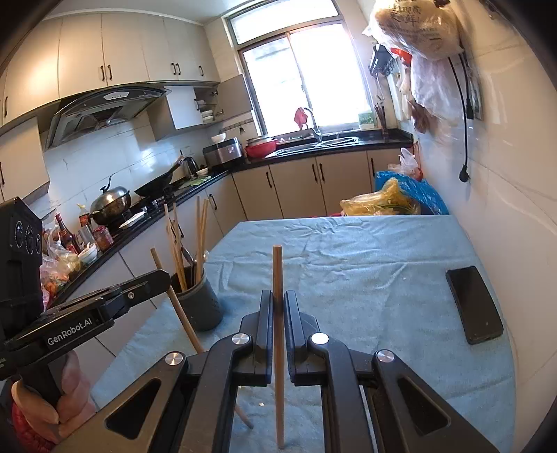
Q1. How much distance separates the camera from the point at <296, 274>?
A1. about 44.2 centimeters

Q2. Is the point at <297, 135> nearer the camera than the point at <99, 203>, or is it the reverse?
A2. the point at <99, 203>

Q3. Would you say the point at <181, 360> lies more than 3.3 centimeters from where the camera is?
A3. yep

Q4. Of the two, the point at <452, 188> and the point at <215, 191>, which is closest to the camera?
A4. the point at <452, 188>

Q5. Length of the straight line joining the point at <452, 188> and the point at <296, 274>?
A5. about 70.9 centimeters

Q6. Less than 300 centimeters from the camera: is that where the point at <332, 124> is?
A6. yep

